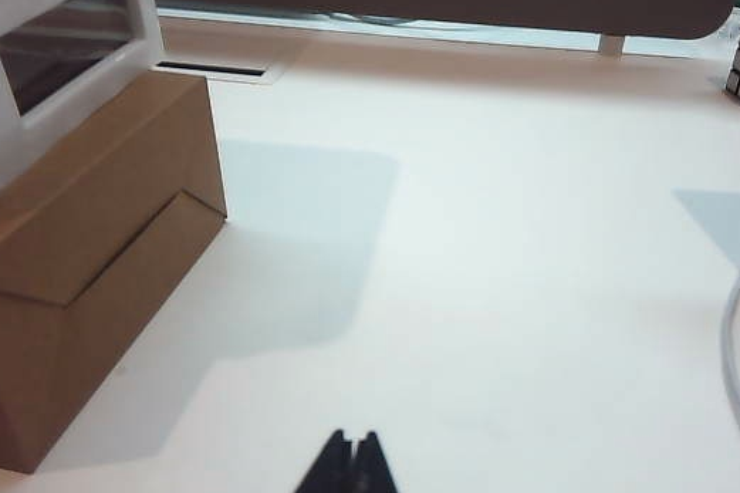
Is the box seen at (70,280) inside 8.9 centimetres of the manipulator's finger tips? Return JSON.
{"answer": false}
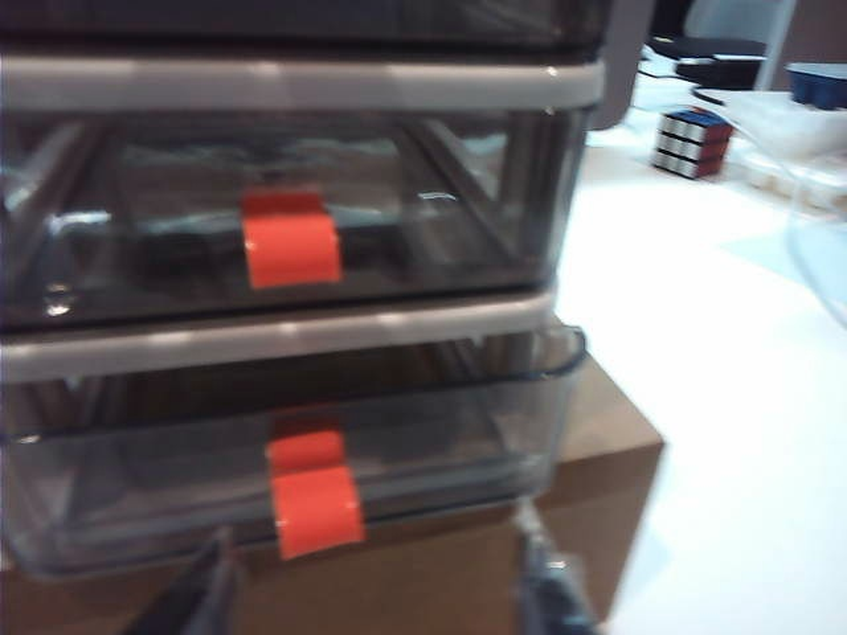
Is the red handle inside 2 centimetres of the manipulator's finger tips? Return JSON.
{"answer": false}
